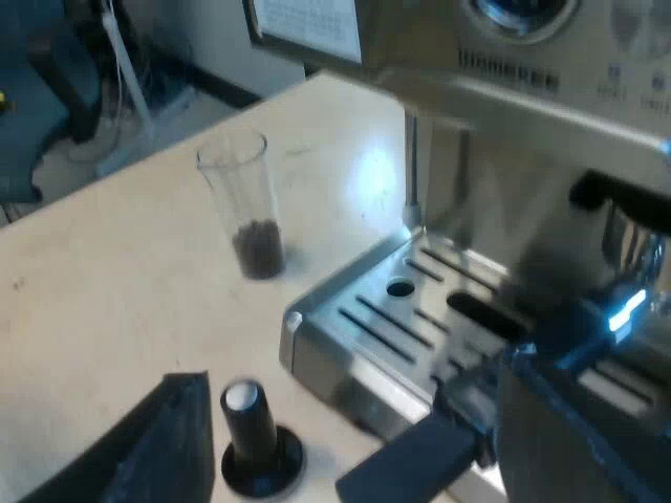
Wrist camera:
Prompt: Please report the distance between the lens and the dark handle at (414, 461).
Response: About 208mm

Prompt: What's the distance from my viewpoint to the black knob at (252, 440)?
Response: About 362mm

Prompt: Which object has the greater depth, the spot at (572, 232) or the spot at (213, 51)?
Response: The spot at (213, 51)

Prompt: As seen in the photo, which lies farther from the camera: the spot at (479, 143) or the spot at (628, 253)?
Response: The spot at (479, 143)

